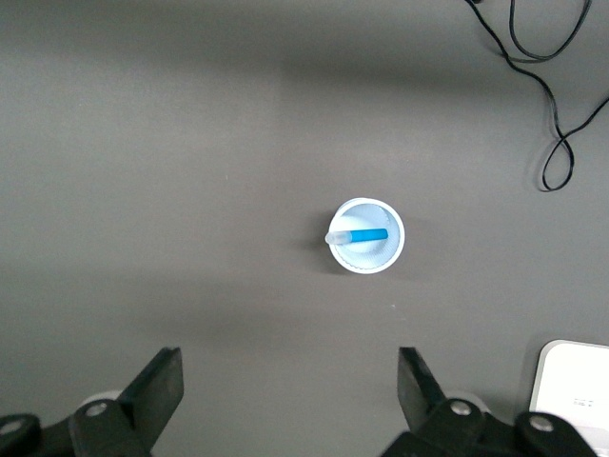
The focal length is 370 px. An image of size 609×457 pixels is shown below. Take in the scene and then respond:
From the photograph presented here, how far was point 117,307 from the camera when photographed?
0.566 metres

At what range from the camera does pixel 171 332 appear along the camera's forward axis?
567 mm

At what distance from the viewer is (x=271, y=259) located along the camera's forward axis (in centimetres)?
54.6

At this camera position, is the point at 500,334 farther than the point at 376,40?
Yes

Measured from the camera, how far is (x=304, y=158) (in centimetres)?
52.7

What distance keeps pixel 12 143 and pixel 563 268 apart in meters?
0.831

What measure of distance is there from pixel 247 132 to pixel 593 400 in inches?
25.29

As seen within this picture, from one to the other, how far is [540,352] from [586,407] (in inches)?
4.21

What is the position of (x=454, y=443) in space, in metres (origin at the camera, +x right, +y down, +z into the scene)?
(0.036, 0.053, 0.090)

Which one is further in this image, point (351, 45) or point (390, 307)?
point (390, 307)

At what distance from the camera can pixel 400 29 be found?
1.642ft

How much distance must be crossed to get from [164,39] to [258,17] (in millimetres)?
138

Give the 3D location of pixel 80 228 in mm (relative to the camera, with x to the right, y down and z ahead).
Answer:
(-344, -1, 555)

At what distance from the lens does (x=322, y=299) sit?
54.9 cm

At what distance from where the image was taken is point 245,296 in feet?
1.819

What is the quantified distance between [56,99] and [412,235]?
0.556 m

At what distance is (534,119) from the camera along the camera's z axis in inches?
19.90

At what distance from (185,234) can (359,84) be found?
332 millimetres

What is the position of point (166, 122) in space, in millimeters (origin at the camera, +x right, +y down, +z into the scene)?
(-203, -156, 531)

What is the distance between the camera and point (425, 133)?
1.689 ft

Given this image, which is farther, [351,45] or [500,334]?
[500,334]
